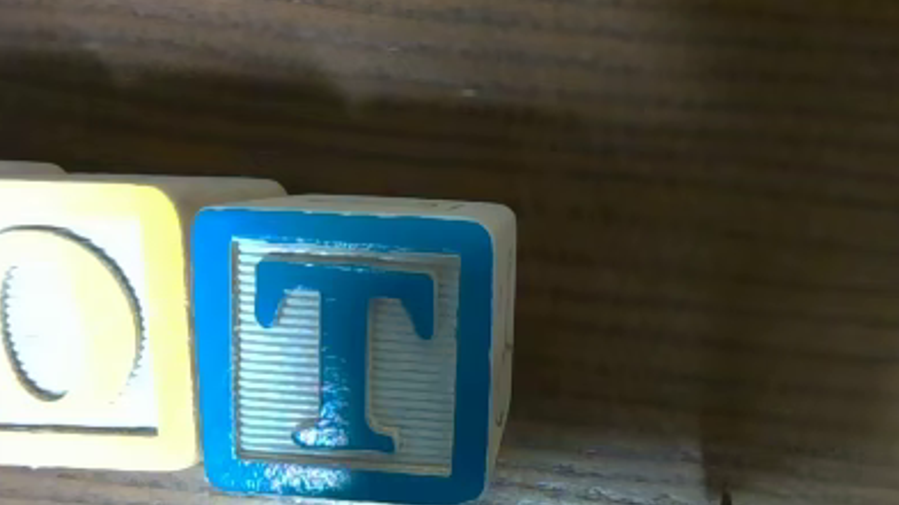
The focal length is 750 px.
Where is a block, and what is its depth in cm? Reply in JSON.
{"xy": [37, 276], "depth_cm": 7.4}
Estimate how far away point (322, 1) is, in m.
0.096
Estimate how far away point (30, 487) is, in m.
0.112
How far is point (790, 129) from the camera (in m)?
0.098
